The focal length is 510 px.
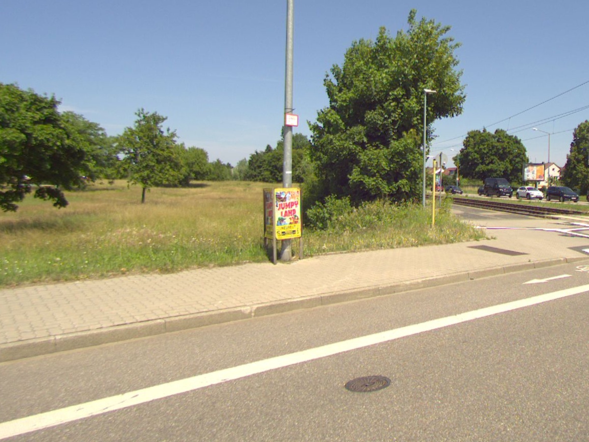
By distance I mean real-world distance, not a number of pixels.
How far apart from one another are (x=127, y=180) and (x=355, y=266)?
40.0m

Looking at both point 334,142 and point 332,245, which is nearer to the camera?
point 332,245

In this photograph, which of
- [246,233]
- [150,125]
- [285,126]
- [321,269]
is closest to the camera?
[321,269]

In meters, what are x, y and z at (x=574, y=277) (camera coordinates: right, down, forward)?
(4.65, 0.92, 7.98)

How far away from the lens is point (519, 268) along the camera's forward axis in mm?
8967

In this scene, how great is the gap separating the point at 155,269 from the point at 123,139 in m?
40.3

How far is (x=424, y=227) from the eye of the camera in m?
12.4

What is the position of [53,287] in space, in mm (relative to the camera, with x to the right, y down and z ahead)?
(-3054, 805, 7071)

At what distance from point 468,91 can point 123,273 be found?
22276 millimetres

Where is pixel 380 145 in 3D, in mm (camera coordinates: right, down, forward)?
(4024, -3411, 23280)

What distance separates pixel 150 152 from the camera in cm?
4469

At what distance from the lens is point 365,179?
2164 centimetres

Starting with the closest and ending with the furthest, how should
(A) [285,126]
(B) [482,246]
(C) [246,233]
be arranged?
1. (A) [285,126]
2. (C) [246,233]
3. (B) [482,246]

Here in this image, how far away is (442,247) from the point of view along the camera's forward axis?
10589 mm

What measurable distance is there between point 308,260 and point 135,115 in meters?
40.6

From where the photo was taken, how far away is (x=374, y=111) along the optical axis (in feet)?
76.9

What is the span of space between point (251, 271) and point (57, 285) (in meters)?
2.57

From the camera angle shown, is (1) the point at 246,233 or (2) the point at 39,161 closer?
(1) the point at 246,233

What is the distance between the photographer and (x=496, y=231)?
14.2 metres

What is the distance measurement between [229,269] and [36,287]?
8.50ft

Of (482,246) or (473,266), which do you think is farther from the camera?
(482,246)

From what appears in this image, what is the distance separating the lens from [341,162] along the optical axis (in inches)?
1018

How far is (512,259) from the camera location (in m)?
9.32
